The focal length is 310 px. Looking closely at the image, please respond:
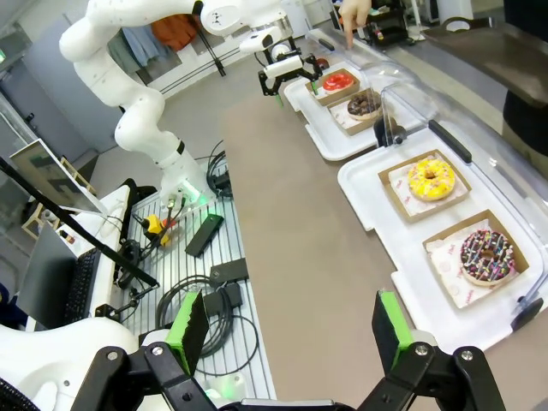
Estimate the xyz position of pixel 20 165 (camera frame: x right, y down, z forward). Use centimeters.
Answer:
(-104.4, -19.2, 95.9)

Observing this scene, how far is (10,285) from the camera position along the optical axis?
1909mm

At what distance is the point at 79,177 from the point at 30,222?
103.2 centimetres

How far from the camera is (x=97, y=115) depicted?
3.801 metres

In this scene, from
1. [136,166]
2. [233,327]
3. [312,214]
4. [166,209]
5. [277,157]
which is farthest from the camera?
[136,166]

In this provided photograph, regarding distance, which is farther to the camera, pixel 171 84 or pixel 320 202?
pixel 171 84

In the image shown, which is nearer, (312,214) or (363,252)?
(363,252)

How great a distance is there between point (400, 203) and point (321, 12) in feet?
12.689

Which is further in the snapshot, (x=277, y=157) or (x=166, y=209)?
(x=166, y=209)

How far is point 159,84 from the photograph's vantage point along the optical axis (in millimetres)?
3901

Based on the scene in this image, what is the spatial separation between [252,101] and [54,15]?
3840mm

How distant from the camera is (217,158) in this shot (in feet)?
3.682

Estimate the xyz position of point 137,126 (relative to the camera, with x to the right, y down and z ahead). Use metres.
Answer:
(-0.402, -0.252, 0.824)

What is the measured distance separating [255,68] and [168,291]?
3200 millimetres

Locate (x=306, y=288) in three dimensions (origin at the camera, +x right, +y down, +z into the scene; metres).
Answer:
(0.057, 0.135, 0.540)

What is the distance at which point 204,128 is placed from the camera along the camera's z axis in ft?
9.570

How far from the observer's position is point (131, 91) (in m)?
0.810

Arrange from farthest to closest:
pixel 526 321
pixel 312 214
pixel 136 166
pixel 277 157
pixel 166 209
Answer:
pixel 136 166 > pixel 166 209 > pixel 277 157 > pixel 312 214 > pixel 526 321

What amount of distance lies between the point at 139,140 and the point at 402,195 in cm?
73.1

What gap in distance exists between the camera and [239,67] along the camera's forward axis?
145.18 inches

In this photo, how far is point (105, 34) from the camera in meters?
0.635

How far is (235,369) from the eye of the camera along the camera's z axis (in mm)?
640

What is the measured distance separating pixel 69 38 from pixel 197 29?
11.557 ft
